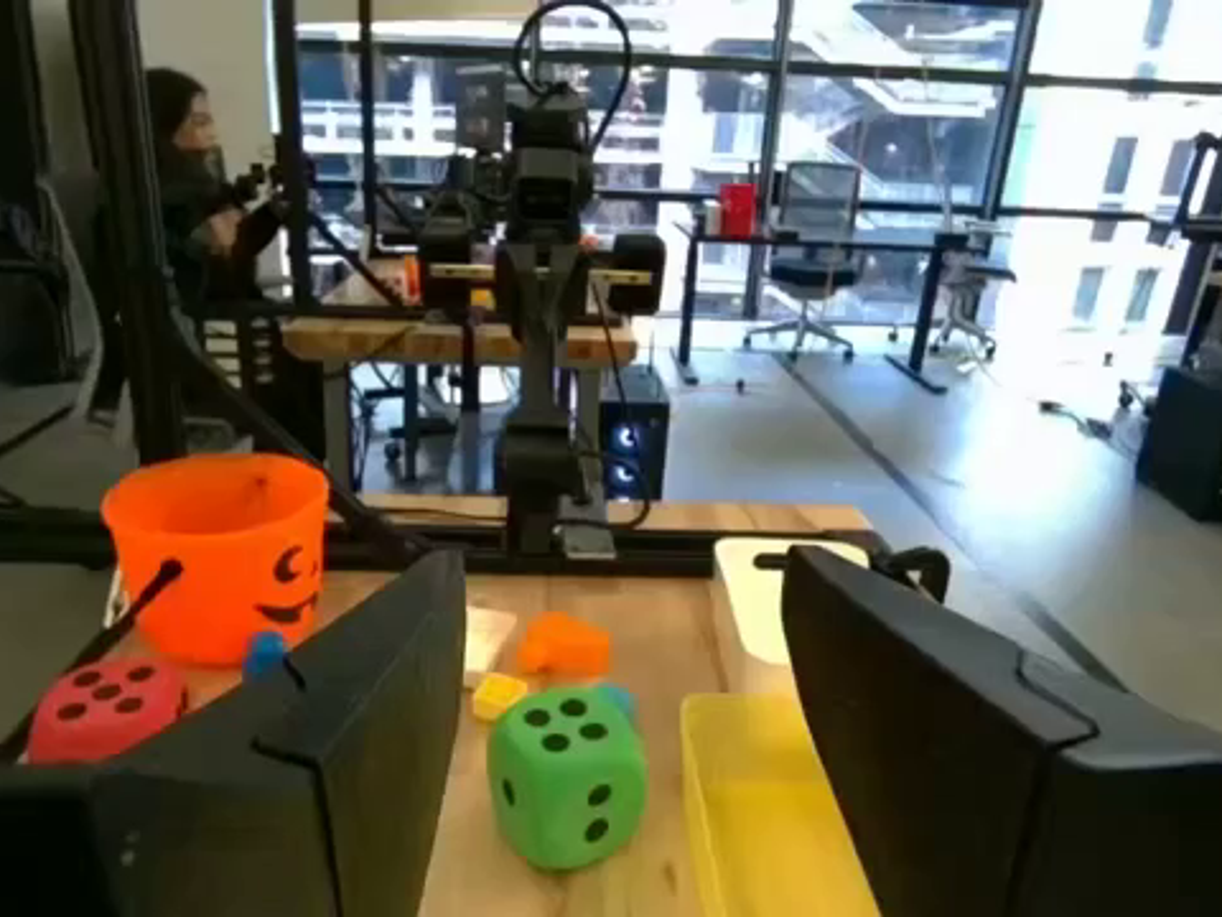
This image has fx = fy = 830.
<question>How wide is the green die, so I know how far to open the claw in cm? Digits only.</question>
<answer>9.6</answer>
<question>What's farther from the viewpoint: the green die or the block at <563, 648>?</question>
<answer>block</answer>
